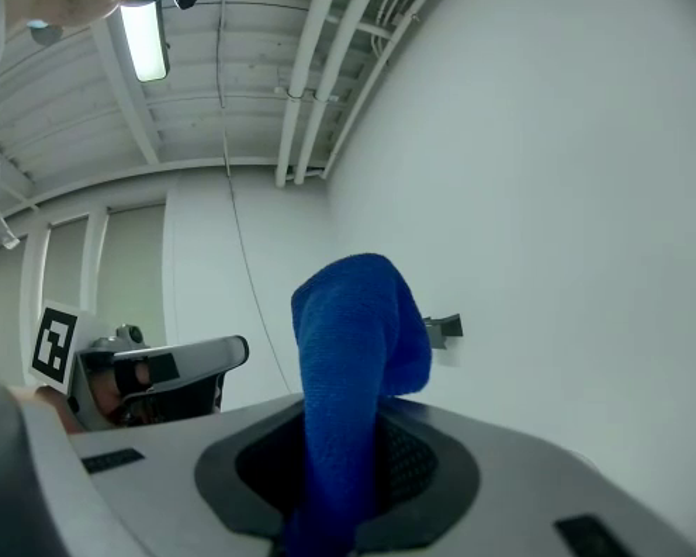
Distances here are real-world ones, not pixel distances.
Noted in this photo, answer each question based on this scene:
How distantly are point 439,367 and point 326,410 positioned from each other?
42.28 inches

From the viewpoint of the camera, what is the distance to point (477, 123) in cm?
64.3

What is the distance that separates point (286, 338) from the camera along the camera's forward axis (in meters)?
1.701

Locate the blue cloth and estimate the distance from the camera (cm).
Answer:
[357, 352], 8.2 cm

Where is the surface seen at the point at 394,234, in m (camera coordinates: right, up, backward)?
(0.272, 0.260, -1.217)

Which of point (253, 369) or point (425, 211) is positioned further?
point (253, 369)

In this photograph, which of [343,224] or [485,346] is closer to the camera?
[485,346]

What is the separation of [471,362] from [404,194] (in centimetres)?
88.9

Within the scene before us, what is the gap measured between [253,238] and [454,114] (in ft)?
5.586

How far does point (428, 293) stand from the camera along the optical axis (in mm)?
1012

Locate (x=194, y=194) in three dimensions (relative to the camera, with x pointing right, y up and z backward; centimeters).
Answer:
(-142.9, 80.6, -165.7)

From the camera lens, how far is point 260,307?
5.531 feet

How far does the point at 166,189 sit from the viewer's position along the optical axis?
1.536 metres

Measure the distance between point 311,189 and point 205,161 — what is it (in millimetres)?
1040

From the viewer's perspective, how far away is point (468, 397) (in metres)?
0.789

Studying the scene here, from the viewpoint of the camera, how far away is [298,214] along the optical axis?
1.976 metres

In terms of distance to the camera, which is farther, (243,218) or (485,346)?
(243,218)

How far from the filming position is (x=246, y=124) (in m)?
1.465
